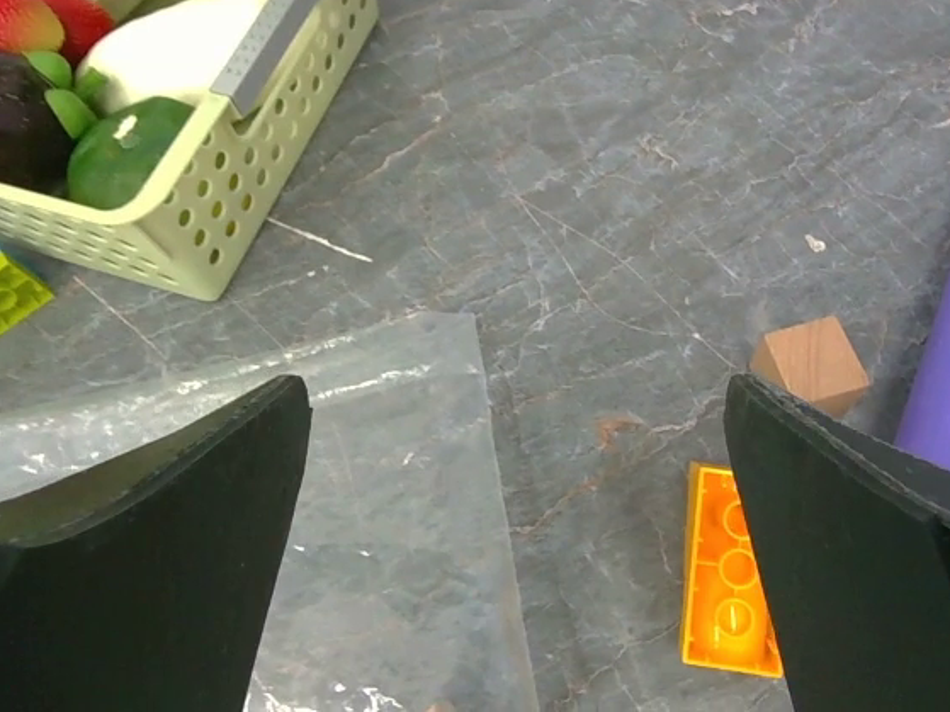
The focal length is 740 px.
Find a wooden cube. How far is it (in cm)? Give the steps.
Pixel: (804, 359)
Edges: (772, 331), (868, 386)
Size in pixels = √((868 - 772)² + (386 - 331)²) = 111 px
Real size ≈ 3.8 cm
Depth = focal length · real size / size in pixels = 740 · 3.8 / 111 = 25.3 cm
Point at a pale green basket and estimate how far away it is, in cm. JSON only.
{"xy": [169, 243], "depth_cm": 28.3}
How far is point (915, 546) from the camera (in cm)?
7.8
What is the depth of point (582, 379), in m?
0.30
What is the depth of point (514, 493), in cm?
28.5
